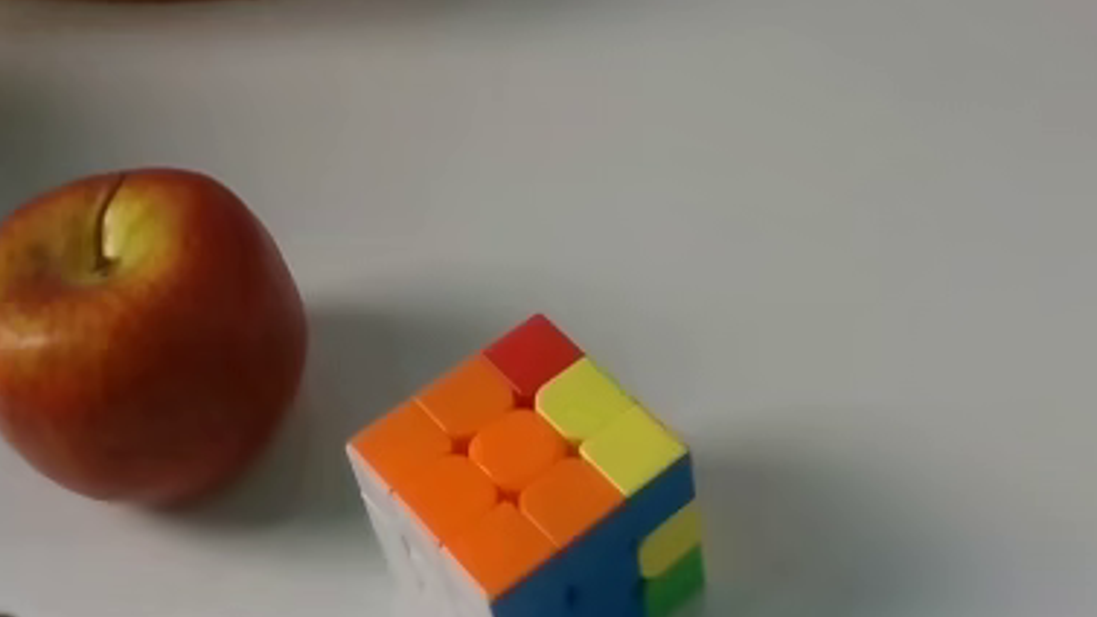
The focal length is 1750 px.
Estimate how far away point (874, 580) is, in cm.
41.3
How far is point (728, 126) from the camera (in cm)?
51.8
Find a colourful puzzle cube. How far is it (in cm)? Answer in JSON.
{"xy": [528, 493], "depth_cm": 37.1}
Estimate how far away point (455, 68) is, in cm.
54.6
